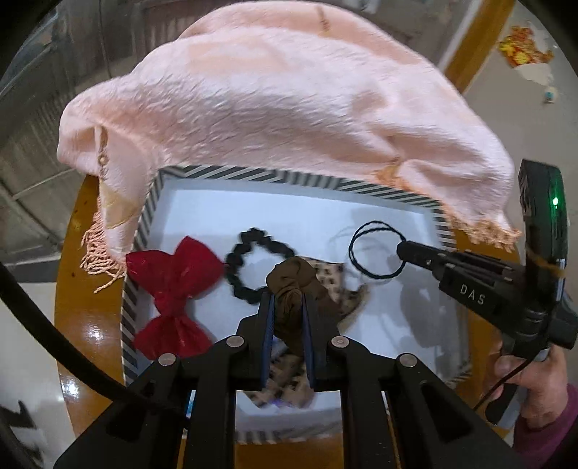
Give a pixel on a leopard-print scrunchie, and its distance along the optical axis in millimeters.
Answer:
(334, 281), 186 millimeters

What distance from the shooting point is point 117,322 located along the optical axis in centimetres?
15.2

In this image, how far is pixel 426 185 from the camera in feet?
0.946

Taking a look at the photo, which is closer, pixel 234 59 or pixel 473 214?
pixel 234 59

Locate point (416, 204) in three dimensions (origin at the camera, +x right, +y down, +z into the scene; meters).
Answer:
(0.164, -0.048, 0.250)

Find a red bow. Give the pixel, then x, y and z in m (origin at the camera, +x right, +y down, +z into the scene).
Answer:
[173, 292], at (-0.088, 0.039, 0.151)

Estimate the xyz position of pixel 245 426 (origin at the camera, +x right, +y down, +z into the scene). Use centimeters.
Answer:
(-3.7, 15.5, 13.6)

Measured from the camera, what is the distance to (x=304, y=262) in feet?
0.462

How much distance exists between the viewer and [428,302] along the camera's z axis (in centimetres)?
21.7

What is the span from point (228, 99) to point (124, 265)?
0.179 metres

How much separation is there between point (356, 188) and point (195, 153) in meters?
0.175

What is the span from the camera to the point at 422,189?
286 mm

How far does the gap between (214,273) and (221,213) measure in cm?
6.4

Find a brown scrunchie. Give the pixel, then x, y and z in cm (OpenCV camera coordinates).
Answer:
(291,285), at (0.1, 2.6, 12.9)

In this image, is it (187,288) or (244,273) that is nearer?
(187,288)

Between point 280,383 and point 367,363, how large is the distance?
0.102 metres

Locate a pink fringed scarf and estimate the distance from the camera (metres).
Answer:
[282,101], 0.168 metres

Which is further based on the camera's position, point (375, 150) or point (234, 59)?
point (375, 150)

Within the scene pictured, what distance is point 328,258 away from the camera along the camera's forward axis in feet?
0.700

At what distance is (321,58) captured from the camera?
0.220 meters

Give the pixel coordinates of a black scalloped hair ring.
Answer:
(253, 263)

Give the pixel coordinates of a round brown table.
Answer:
(69,289)

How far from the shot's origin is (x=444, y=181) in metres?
0.274
